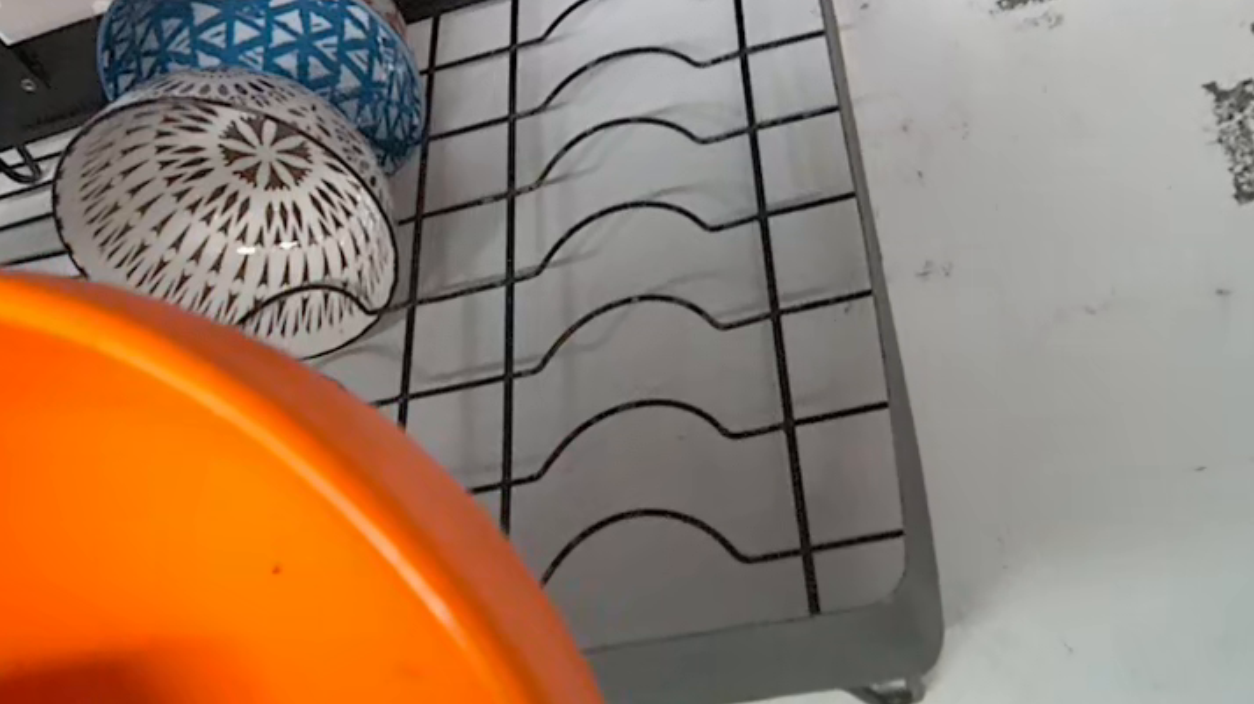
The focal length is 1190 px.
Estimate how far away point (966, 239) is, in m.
0.385
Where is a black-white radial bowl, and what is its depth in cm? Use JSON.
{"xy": [222, 208], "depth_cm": 44.4}
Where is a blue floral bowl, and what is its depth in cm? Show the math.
Location: (222, 11)
Endpoints: (108, 9), (420, 87)
Size in the image = √((420 - 108)² + (87 - 9)²) = 322 px
Physical size ≈ 10.8 cm
Distance from the camera = focal length × physical size / size in the image = 1190 × 10.8 / 322 = 39.9 cm
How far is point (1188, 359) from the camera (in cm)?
34.1
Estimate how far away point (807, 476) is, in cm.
33.6
